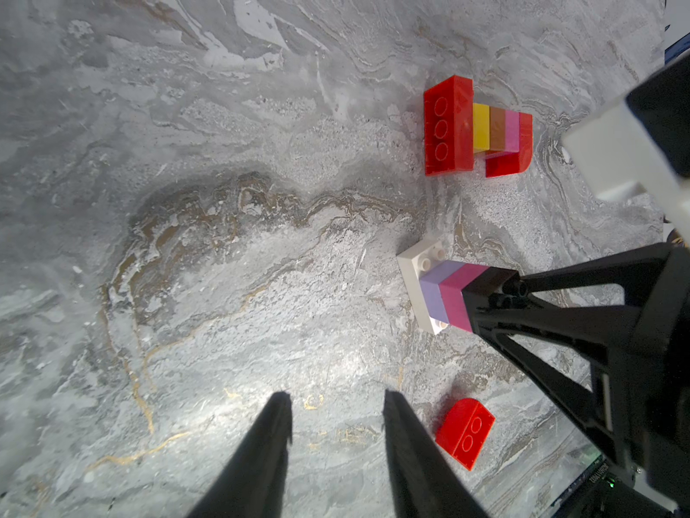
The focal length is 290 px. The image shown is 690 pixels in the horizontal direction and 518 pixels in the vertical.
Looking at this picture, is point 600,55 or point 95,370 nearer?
point 95,370

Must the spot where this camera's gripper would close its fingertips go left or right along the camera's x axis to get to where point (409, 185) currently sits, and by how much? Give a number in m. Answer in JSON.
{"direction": "right", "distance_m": 0.053}

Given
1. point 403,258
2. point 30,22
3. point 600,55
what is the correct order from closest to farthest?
point 30,22
point 403,258
point 600,55

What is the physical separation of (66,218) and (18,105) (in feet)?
0.161

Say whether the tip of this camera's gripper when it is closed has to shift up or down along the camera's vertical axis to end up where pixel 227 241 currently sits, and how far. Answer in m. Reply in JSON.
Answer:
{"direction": "up", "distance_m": 0.056}

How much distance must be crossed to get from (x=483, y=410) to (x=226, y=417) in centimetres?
21.5

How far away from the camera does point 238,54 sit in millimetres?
163

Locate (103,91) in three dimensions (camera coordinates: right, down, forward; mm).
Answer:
(-119, -77, 136)

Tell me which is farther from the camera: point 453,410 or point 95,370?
point 453,410

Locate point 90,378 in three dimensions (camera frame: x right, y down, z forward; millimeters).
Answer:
(-129, 56, 146)

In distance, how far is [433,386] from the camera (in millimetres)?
265

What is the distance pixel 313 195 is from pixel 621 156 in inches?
6.05

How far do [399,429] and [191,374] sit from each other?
137 mm

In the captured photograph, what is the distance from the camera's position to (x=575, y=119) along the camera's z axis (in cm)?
33.9

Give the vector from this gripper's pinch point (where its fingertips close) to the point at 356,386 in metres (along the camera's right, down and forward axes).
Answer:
(0.011, 0.044, 0.127)

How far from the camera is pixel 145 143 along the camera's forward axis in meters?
0.146

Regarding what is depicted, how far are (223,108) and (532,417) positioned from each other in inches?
16.63

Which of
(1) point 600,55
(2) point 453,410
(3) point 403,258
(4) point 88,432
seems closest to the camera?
(4) point 88,432

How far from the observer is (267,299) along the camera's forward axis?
0.185 metres

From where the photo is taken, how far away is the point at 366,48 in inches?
7.96

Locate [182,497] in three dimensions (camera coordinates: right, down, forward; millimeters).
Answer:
(-96, 130, 174)

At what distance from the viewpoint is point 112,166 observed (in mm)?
141

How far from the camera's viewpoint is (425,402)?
0.262 metres

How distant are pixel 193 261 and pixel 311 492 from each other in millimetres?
176

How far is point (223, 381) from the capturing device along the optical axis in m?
0.177

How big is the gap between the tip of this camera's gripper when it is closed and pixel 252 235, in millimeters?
114
